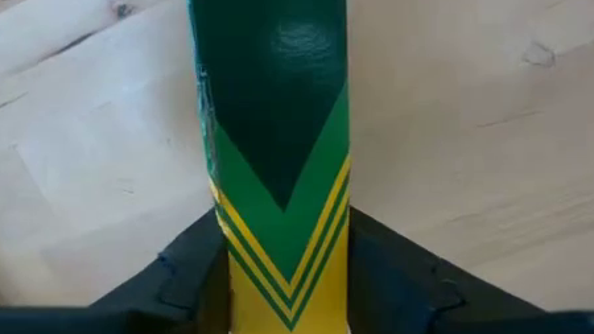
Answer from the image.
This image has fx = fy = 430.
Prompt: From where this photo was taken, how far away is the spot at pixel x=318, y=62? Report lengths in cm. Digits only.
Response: 7.3

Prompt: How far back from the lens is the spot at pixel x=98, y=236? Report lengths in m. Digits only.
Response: 0.168

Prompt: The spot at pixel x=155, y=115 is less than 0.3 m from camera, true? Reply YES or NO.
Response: YES

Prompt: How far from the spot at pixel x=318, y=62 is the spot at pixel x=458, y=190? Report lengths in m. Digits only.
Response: 0.112

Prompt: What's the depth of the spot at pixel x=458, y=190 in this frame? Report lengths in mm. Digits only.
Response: 166

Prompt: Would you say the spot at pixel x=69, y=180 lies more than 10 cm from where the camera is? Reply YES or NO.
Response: YES

